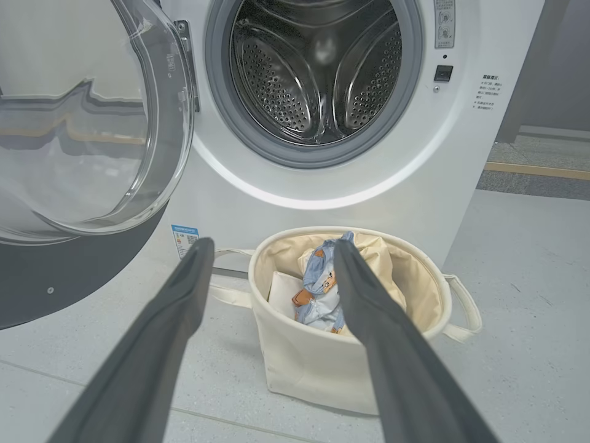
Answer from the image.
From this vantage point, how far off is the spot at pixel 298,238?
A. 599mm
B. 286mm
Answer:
A
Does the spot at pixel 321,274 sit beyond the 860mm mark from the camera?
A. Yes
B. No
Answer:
B
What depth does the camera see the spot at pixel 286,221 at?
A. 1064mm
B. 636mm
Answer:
B
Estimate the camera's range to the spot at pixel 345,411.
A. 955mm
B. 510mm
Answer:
B
